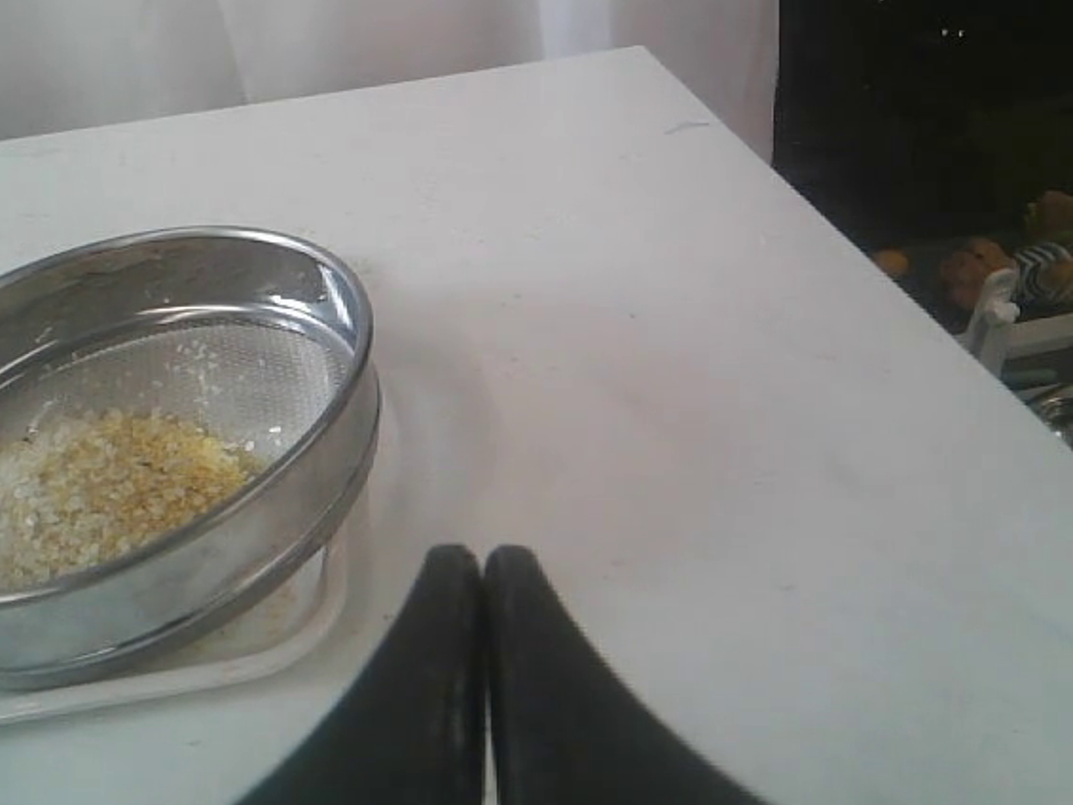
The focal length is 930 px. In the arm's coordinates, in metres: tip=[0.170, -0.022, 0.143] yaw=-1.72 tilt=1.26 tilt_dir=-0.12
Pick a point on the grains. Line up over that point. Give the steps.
Grains: pixel (52, 495)
Spot straight below the gripper: below the picture
Offset right in the picture ≈ -0.166 m
Offset up in the picture ≈ 0.178 m
Picture right, in the arm's axes = (cos(yaw), sin(yaw)) = (cos(-1.72), sin(-1.72)) = (-0.149, -0.989)
Picture up, in the arm's axes = (-sin(yaw), cos(yaw)) = (0.989, -0.149)
Move = offset right × picture right + offset up × picture up = -0.166 × (-0.149, -0.989) + 0.178 × (0.989, -0.149) = (0.201, 0.138) m
Goal = tip + move = (0.170, -0.022) + (0.201, 0.138) = (0.371, 0.116) m
Distance to move = √(0.201² + 0.138²) = 0.244 m
Lined up before moving (within 0.02 m)? 0.244 ≥ 0.02, so no
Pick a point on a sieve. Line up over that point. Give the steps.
Sieve: pixel (146, 608)
Spot straight below the gripper: below the picture
Offset right in the picture ≈ -0.104 m
Offset up in the picture ≈ 0.104 m
Picture right, in the arm's axes = (cos(yaw), sin(yaw)) = (cos(-1.72), sin(-1.72)) = (-0.149, -0.989)
Picture up, in the arm's axes = (-sin(yaw), cos(yaw)) = (0.989, -0.149)
Move = offset right × picture right + offset up × picture up = -0.104 × (-0.149, -0.989) + 0.104 × (0.989, -0.149) = (0.118, 0.087) m
Goal = tip + move = (0.170, -0.022) + (0.118, 0.087) = (0.288, 0.065) m
Distance to move = √(0.118² + 0.087²) = 0.147 m
Lined up before moving (within 0.02 m)? 0.147 ≥ 0.02, so no
